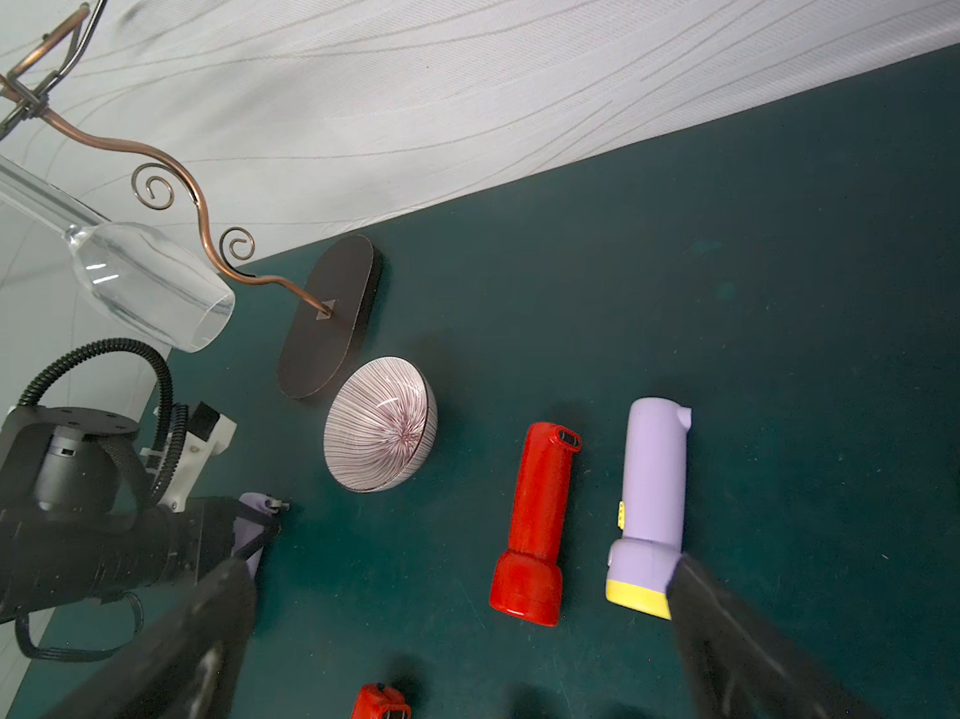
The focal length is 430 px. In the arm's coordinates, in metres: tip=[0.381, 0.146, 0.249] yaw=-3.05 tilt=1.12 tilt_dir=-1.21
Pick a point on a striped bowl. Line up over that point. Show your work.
Striped bowl: at (381, 424)
Going straight down, the gripper lands at: (637, 628)
Offset right in the image ≈ -0.198 m
Offset up in the image ≈ 0.160 m
Image right, in the arm's axes = (cos(yaw), sin(yaw)) = (cos(-3.05), sin(-3.05)) = (-0.996, -0.091)
Image up, in the arm's axes = (-sin(yaw), cos(yaw)) = (0.091, -0.996)
Move = offset right × image right + offset up × image up = -0.198 × (-0.996, -0.091) + 0.160 × (0.091, -0.996) = (0.212, -0.141) m
Goal = tip + move = (0.381, 0.146) + (0.212, -0.141) = (0.593, 0.005) m
Length of the move = √(0.212² + (-0.141)²) = 0.255 m
Lined up to begin with (within 0.02 m)? 0.255 ≥ 0.02, so no
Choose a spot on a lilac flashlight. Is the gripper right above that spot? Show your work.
Lilac flashlight: at (251, 501)
Going straight down, the gripper lands at: (637, 628)
Offset right in the image ≈ -0.325 m
Offset up in the image ≈ 0.099 m
Image right, in the arm's axes = (cos(yaw), sin(yaw)) = (cos(-3.05), sin(-3.05)) = (-0.996, -0.091)
Image up, in the arm's axes = (-sin(yaw), cos(yaw)) = (0.091, -0.996)
Move = offset right × image right + offset up × image up = -0.325 × (-0.996, -0.091) + 0.099 × (0.091, -0.996) = (0.333, -0.069) m
Goal = tip + move = (0.381, 0.146) + (0.333, -0.069) = (0.714, 0.077) m
Length of the move = √(0.333² + (-0.069)²) = 0.340 m
Lined up (within 0.02 m)? 0.340 ≥ 0.02, so no
